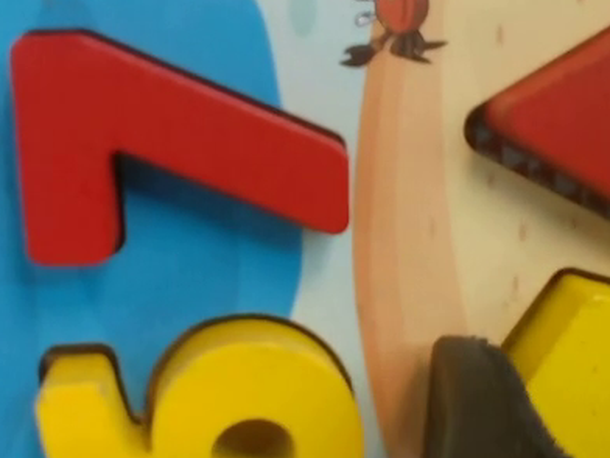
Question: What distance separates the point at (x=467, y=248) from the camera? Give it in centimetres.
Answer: roughly 11.8 centimetres

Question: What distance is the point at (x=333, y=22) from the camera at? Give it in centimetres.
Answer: roughly 11.0 centimetres

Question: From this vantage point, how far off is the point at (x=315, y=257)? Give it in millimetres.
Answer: roughly 116 millimetres

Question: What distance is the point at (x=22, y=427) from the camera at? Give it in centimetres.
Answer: roughly 11.9 centimetres

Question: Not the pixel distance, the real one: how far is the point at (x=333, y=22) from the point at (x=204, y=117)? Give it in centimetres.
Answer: roughly 1.9 centimetres

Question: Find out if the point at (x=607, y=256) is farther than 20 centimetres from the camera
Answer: no

